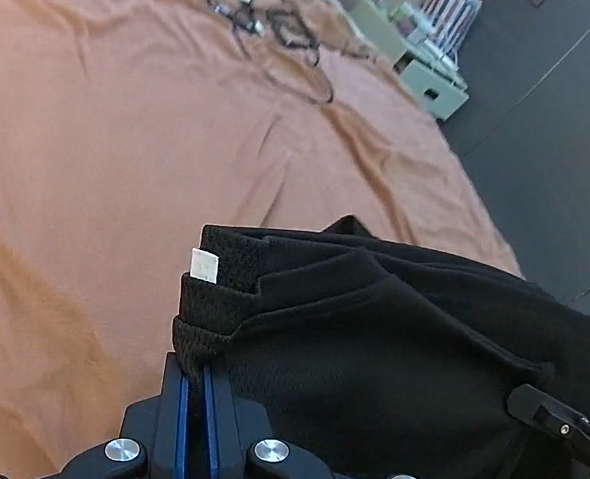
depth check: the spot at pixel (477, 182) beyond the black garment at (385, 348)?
yes
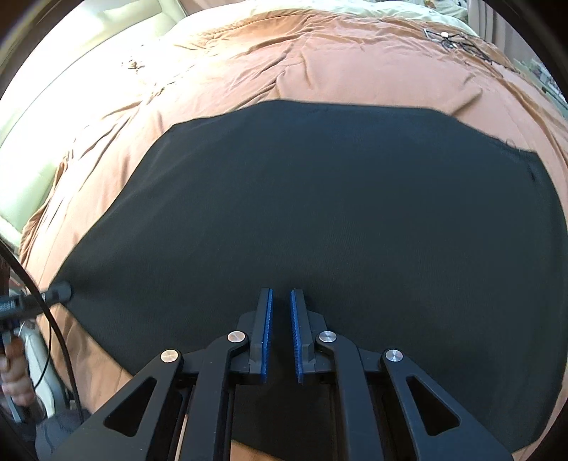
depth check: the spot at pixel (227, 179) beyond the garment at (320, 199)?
yes
